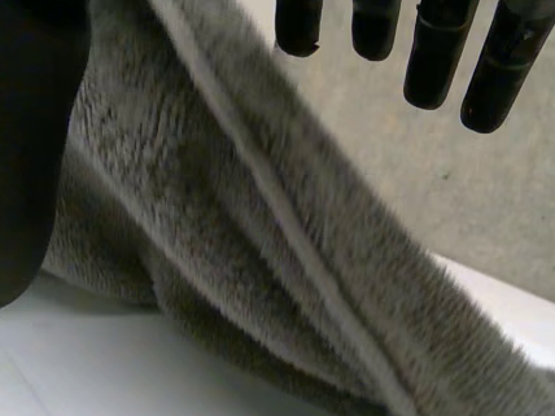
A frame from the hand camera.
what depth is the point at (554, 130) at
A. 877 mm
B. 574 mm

B

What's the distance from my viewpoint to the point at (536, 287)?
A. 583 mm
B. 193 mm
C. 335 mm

A

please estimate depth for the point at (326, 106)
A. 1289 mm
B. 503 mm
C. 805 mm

C

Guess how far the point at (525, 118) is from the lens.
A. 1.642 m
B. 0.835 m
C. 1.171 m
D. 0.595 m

D

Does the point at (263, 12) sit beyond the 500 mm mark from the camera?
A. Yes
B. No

A

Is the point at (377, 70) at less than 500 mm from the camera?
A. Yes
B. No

B

